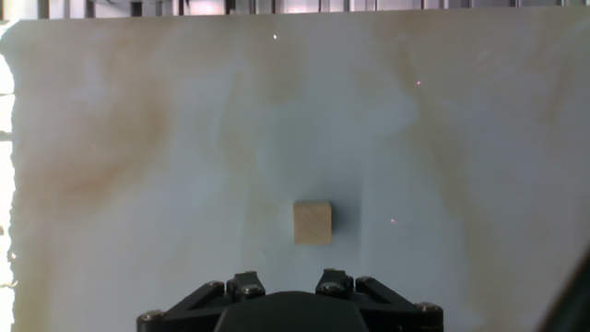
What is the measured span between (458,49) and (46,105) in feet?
1.164

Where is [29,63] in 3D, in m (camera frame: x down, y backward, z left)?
(-0.085, -0.357, 0.230)

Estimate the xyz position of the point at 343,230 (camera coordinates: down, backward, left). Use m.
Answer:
(0.059, -0.359, -0.039)

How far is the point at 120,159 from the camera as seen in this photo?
0.359m

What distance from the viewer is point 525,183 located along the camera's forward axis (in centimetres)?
35.8

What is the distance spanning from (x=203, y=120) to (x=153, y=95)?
47 millimetres

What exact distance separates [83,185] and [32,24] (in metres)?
0.144

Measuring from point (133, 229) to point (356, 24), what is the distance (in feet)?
0.852

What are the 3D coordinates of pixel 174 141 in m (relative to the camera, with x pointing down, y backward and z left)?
(-0.018, -0.358, 0.106)

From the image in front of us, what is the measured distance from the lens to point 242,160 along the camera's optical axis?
358 mm

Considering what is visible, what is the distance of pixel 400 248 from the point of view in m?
0.359

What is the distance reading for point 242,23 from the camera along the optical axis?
0.356m

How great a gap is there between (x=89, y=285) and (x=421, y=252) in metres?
0.288

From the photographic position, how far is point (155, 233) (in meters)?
0.360

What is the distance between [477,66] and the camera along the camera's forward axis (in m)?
0.356

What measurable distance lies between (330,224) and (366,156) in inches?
2.74

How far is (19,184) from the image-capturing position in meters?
0.360

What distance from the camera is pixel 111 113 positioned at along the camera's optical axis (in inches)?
14.09
